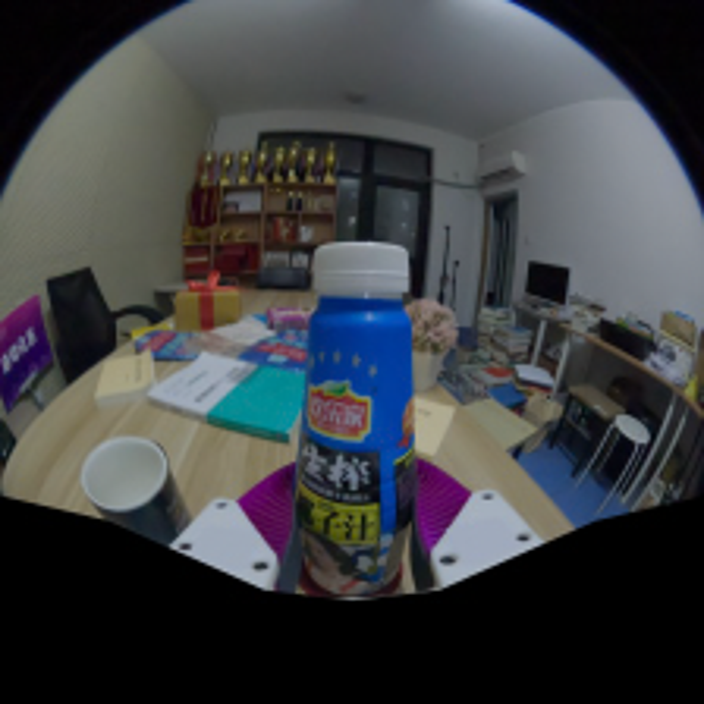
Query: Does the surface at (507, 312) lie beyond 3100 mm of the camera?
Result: No
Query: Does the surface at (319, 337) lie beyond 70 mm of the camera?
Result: Yes
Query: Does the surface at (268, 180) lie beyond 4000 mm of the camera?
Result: No
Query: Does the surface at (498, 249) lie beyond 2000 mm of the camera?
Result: Yes
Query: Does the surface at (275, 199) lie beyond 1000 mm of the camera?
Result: Yes
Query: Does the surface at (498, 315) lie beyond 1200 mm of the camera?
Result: Yes
